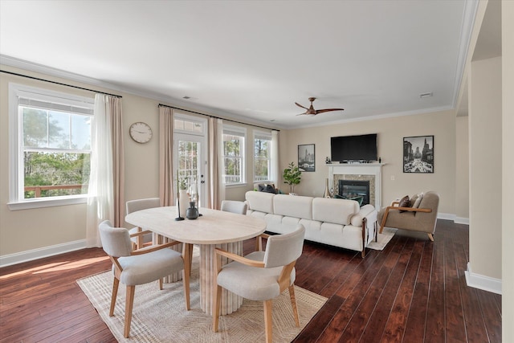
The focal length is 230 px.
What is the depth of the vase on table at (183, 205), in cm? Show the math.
Edge pixels: (185, 189), (181, 217)
True size ≈ 30.2 cm
Size in pixels = √((185 - 181)² + (217 - 189)²) = 28 px
Distance = focal length · true size / size in pixels = 230 · 30.2 / 28 = 248.1 cm
